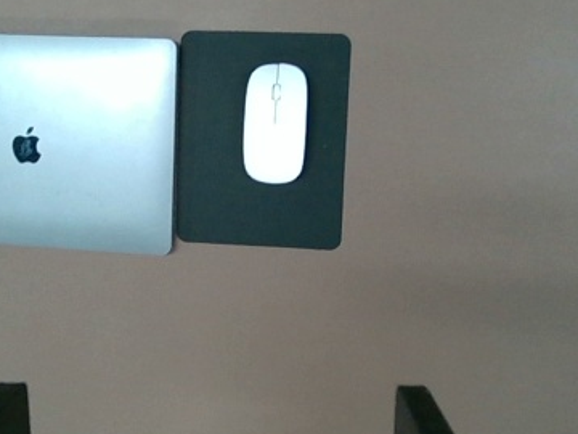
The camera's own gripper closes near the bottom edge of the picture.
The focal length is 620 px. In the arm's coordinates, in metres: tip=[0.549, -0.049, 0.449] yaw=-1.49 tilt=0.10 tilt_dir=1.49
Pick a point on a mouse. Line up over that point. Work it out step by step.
Mouse: pixel (275, 90)
Spot straight below the gripper: (285, 211)
Error right in the image ≈ -0.007 m
Error up in the image ≈ 0.116 m
Image right, in the arm's axes = (cos(yaw), sin(yaw)) = (cos(-1.49), sin(-1.49)) = (0.081, -0.997)
Image up, in the arm's axes = (-sin(yaw), cos(yaw)) = (0.997, 0.081)
Move = error right * image right + error up * image up = -0.007 * (0.081, -0.997) + 0.116 * (0.997, 0.081) = (0.115, 0.016) m
Target = tip + move = (0.549, -0.049) + (0.115, 0.016) = (0.664, -0.033) m
Length of the move = sqrt(0.115^2 + 0.016^2) = 0.116 m
Already lined up (within 0.02 m)? 0.116 >= 0.02, so no
